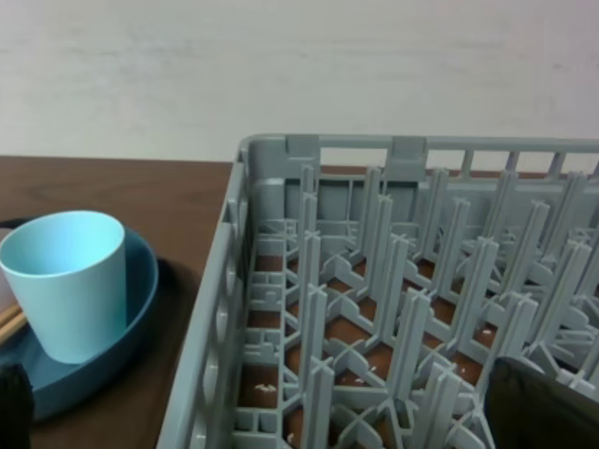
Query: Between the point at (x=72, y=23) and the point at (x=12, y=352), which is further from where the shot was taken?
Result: point at (x=72, y=23)
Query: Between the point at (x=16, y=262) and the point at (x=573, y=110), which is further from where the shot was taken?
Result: point at (x=573, y=110)
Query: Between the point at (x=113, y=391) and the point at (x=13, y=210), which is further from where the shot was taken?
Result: point at (x=13, y=210)
